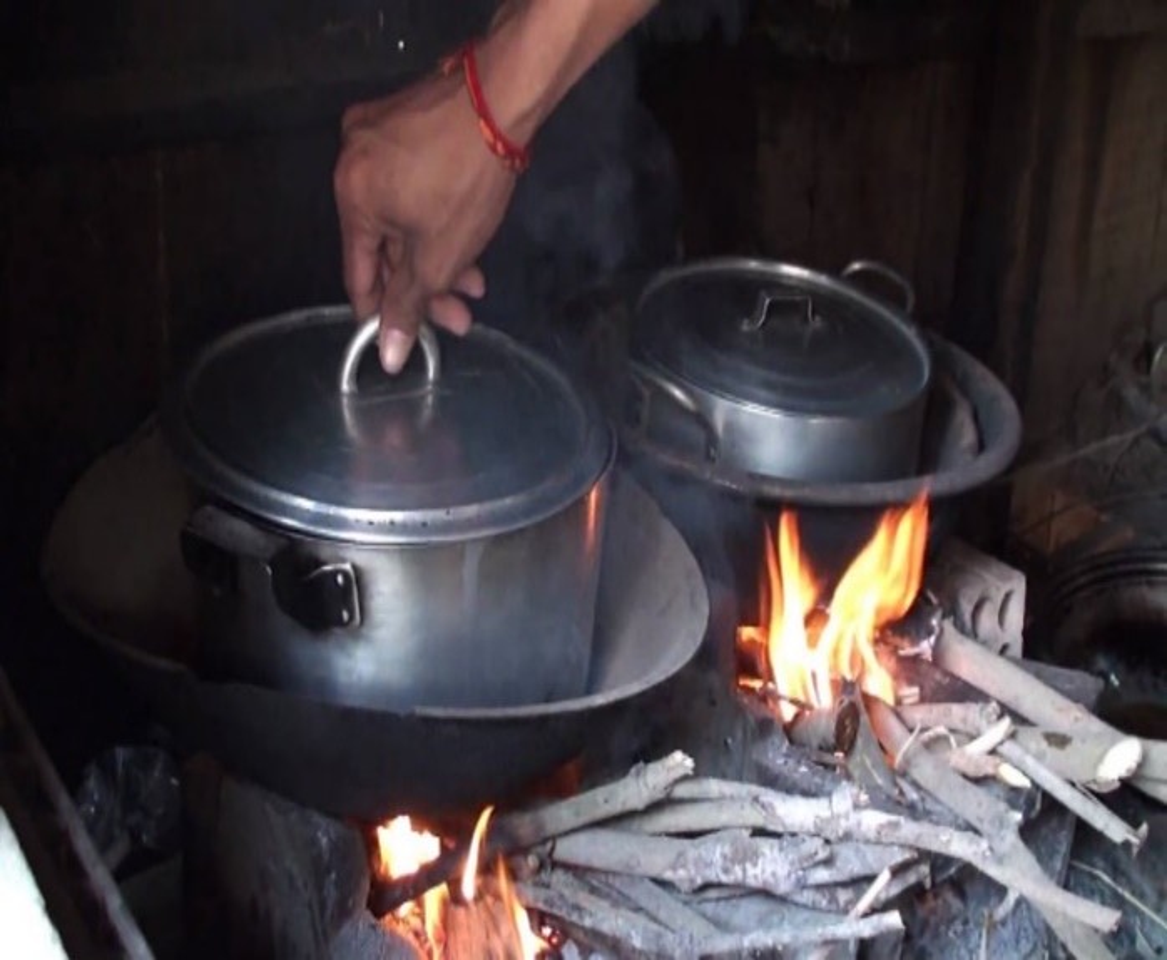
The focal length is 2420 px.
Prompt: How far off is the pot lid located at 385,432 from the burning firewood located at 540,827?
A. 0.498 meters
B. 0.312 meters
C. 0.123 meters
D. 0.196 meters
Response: B. 0.312 meters

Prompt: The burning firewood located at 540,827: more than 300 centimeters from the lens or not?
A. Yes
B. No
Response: B. No

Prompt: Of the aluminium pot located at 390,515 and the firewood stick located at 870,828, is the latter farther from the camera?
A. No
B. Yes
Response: B. Yes

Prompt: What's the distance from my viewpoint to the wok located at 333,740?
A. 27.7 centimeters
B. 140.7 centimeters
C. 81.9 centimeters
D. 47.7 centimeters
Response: B. 140.7 centimeters

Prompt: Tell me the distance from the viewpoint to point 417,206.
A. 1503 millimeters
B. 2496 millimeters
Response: A. 1503 millimeters

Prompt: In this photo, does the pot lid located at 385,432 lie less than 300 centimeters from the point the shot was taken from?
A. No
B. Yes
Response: B. Yes

